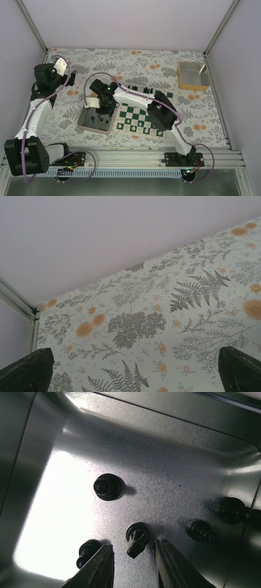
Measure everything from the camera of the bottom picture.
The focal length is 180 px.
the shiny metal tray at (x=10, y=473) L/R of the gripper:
left
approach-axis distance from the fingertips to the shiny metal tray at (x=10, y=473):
4.9cm
